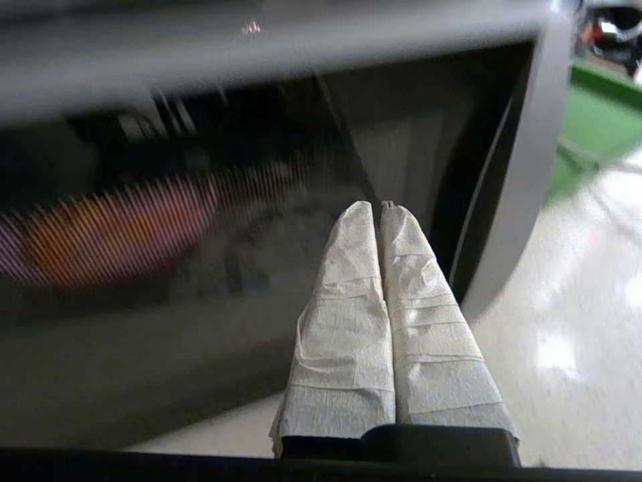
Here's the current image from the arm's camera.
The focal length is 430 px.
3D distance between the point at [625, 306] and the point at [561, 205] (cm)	14.0
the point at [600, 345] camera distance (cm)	38.0
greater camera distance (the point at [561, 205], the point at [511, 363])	point at [561, 205]
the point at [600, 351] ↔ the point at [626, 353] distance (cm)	2.2
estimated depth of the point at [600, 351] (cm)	37.7
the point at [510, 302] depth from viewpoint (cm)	40.9
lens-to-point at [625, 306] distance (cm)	40.6
